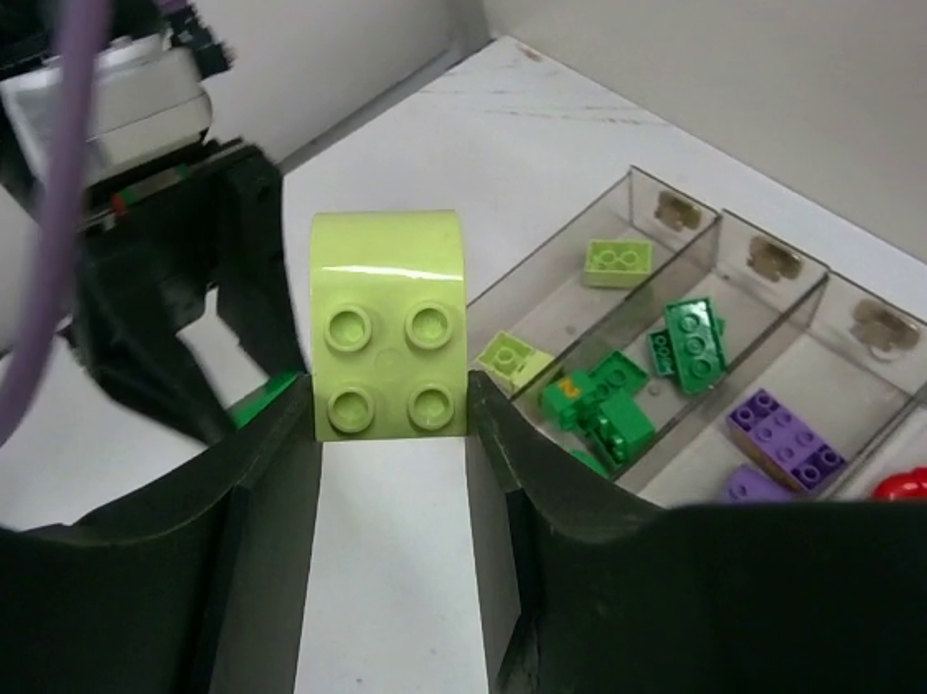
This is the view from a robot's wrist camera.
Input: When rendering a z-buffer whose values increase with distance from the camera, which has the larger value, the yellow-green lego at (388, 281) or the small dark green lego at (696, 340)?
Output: the small dark green lego
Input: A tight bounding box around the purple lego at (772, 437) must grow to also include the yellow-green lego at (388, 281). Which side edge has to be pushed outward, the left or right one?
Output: left
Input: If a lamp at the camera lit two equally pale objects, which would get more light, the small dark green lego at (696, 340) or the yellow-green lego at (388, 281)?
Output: the yellow-green lego
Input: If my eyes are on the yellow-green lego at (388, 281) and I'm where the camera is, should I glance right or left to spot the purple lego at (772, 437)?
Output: right
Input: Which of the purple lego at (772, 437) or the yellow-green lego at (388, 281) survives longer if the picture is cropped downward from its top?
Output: the purple lego
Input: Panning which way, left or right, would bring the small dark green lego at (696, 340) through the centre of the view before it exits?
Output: right
